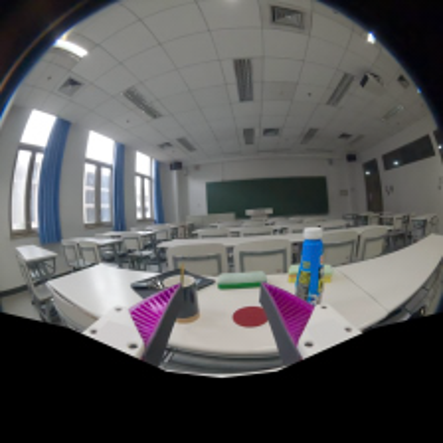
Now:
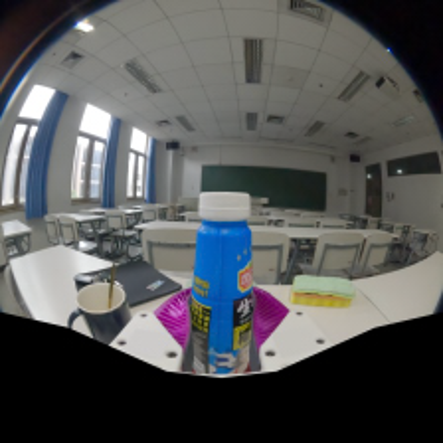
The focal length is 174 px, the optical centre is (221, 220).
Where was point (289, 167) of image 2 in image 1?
[289, 175]
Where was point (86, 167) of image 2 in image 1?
[95, 192]
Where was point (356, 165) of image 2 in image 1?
[354, 164]
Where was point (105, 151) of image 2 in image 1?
[113, 176]
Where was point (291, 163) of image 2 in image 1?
[291, 171]
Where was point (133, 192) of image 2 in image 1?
[142, 214]
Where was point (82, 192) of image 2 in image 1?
[93, 217]
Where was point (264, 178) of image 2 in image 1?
[266, 189]
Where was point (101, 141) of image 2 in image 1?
[107, 166]
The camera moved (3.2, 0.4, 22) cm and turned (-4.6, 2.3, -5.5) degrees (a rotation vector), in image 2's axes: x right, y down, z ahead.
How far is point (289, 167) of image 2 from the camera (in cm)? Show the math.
Match in image 1: (289, 175)
Lens distortion: too large to triangulate
Depth ≈ 525.8 cm
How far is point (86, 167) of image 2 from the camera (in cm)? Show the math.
Match in image 1: (95, 192)
Lens distortion: too large to triangulate
Depth ≈ 276.3 cm
